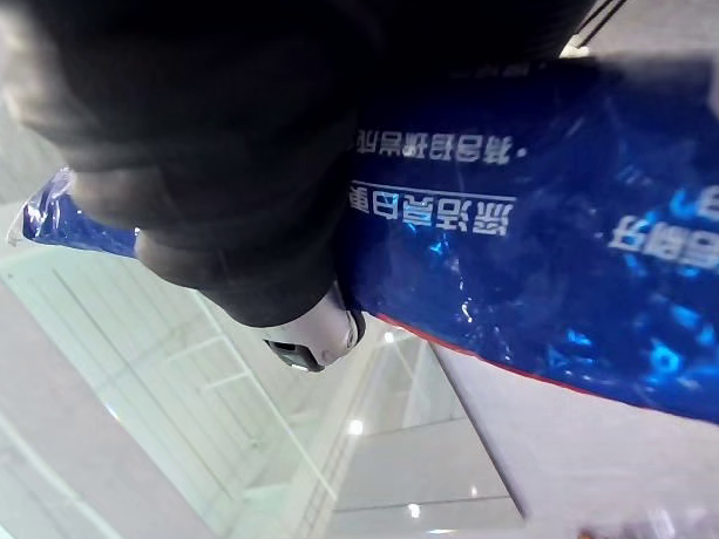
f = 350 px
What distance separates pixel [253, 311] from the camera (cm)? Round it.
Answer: 8 cm
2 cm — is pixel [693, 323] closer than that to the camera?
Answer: no
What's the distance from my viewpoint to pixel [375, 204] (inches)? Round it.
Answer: 3 in
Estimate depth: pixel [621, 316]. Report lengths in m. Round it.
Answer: 0.05 m
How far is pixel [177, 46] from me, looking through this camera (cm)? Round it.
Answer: 4 cm
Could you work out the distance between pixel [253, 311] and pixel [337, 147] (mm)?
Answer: 42 mm
